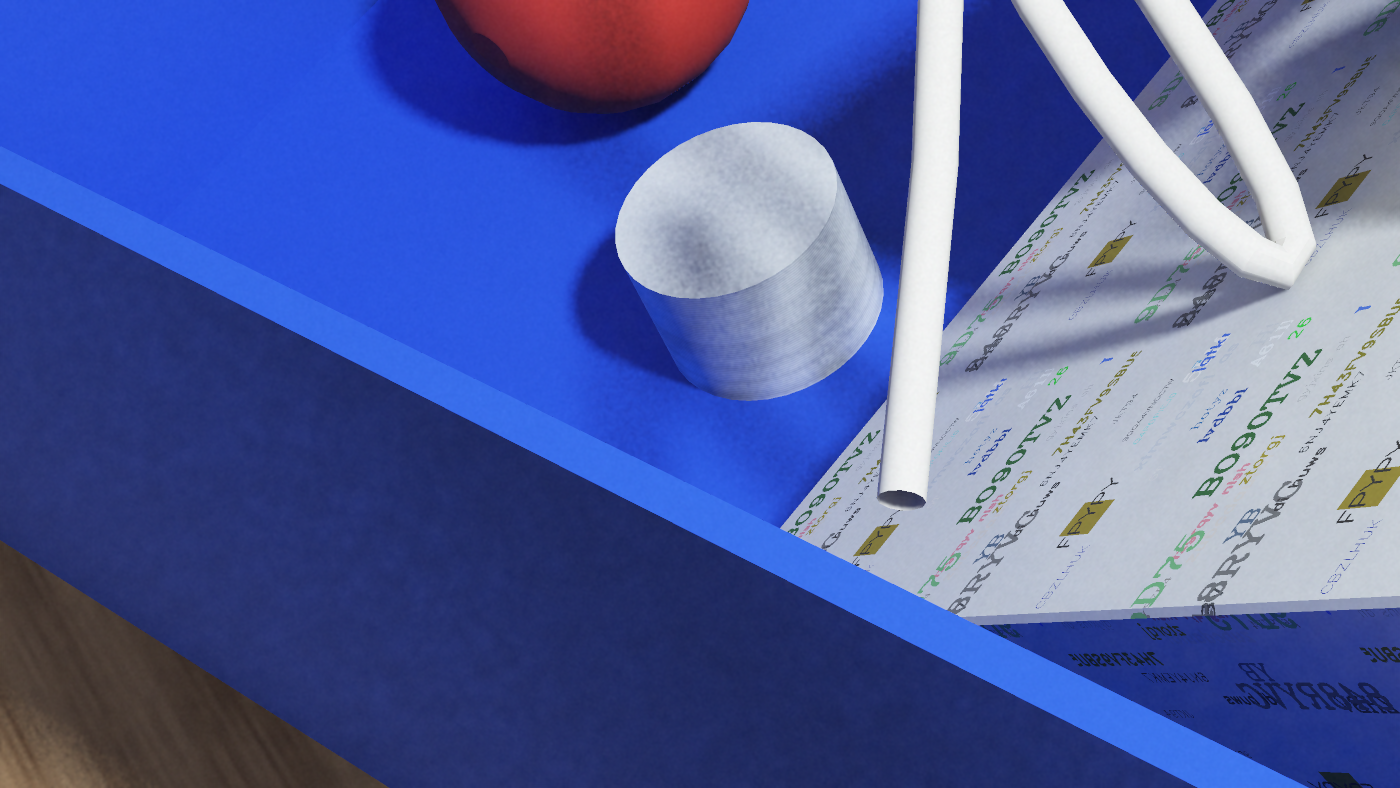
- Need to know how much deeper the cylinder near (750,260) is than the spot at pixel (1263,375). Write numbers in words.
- Sixteen centimetres.
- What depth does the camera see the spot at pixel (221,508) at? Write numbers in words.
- Forty-two centimetres.
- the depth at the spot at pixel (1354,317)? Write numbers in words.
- Thirty-four centimetres.
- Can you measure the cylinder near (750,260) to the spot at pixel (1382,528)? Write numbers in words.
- Twenty-two centimetres.
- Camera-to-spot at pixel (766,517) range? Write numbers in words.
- Fifty-one centimetres.
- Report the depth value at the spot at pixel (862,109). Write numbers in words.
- Fifty-six centimetres.
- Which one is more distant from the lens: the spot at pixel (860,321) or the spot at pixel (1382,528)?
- The spot at pixel (860,321).
